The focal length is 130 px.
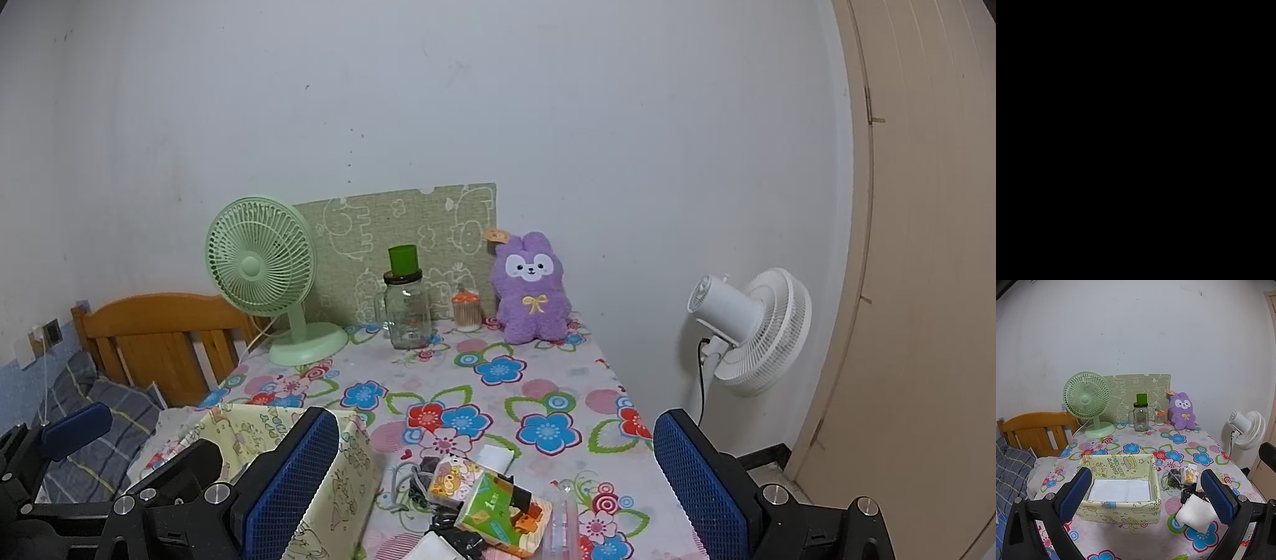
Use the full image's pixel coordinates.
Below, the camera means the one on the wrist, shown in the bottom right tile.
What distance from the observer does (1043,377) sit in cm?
68.0

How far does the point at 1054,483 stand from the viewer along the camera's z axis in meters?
0.35

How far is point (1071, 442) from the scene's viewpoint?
60.9cm

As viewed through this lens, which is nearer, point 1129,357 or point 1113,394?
point 1129,357

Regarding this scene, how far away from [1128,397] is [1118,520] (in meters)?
0.64

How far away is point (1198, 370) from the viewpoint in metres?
0.70

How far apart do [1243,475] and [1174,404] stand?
0.50 m

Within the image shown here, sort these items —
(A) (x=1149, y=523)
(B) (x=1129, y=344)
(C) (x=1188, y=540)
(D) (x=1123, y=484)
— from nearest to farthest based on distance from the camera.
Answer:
(C) (x=1188, y=540)
(A) (x=1149, y=523)
(D) (x=1123, y=484)
(B) (x=1129, y=344)

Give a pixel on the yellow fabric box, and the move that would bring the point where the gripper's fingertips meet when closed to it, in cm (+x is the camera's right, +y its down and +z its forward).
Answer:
(1120, 486), offset (-5.4, 14.0, 20.8)

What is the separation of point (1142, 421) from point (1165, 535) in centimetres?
52.2

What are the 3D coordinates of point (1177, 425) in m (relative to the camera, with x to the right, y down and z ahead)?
(0.216, 0.030, 0.672)

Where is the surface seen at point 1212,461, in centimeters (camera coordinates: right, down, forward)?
(28.1, 15.0, 41.6)

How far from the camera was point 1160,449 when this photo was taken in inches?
20.45

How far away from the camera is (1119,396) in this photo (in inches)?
29.84

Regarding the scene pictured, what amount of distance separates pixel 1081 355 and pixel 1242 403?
115.3 cm

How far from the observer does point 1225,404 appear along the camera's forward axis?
778mm

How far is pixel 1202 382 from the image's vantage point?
727mm

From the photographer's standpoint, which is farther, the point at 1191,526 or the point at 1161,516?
the point at 1161,516
